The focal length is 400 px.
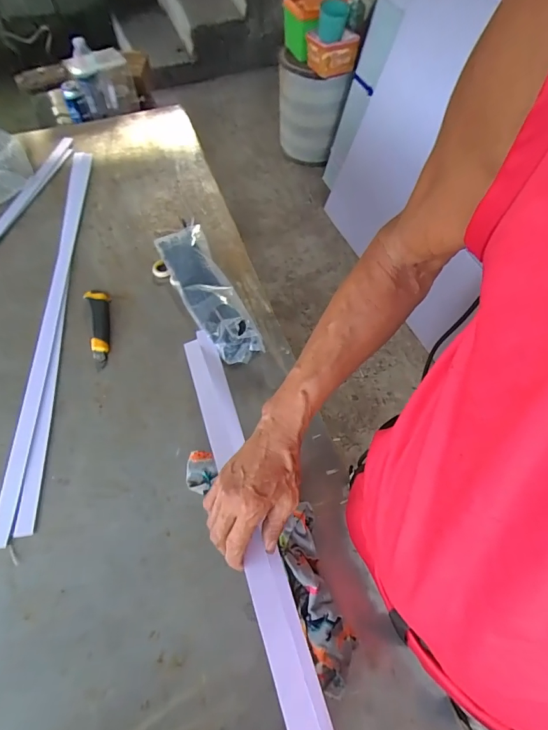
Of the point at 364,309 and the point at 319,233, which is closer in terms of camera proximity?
the point at 364,309

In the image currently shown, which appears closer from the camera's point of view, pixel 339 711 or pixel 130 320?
pixel 339 711

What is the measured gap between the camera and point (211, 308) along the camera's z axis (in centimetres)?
71.2

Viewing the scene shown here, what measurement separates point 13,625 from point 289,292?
1490mm

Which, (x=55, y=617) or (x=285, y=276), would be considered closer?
(x=55, y=617)

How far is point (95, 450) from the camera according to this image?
0.602 meters

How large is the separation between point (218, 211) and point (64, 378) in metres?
0.485

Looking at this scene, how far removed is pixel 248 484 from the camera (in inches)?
15.42

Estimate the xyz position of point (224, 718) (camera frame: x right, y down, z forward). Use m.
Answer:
(-0.055, 0.396, 0.446)

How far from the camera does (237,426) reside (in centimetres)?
58.8

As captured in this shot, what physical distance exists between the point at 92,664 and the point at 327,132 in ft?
7.749

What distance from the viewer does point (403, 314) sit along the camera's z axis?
419 millimetres

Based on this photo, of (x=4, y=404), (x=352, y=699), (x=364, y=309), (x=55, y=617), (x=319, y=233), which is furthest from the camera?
(x=319, y=233)

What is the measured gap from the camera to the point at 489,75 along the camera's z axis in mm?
185

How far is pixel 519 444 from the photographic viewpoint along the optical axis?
0.196m

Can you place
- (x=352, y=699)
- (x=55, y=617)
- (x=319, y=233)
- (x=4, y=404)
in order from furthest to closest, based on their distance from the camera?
(x=319, y=233), (x=4, y=404), (x=55, y=617), (x=352, y=699)

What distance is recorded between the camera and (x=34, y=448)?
612 mm

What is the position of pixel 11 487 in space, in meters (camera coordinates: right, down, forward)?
(-0.385, 0.180, 0.585)

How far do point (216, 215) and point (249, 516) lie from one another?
699mm

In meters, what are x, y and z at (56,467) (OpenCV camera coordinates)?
(-0.326, 0.154, 0.596)

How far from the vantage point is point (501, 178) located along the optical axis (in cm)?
19.2

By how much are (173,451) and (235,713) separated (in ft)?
1.063

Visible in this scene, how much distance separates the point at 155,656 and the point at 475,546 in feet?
1.397
